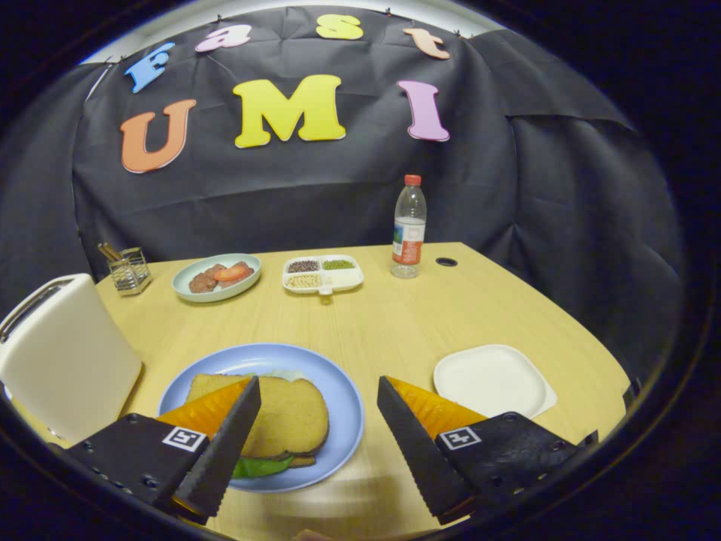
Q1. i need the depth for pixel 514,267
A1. 89.9 centimetres

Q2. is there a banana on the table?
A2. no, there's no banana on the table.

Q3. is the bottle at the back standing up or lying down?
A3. it's standing upright.

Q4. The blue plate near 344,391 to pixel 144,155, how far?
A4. 98.9 centimetres

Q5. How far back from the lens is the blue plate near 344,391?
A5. 20.4 centimetres

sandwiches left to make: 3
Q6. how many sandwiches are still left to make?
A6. 3 sandwiches

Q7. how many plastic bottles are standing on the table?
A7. there's just one bottle.

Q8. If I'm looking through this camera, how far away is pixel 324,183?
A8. 71.2 centimetres

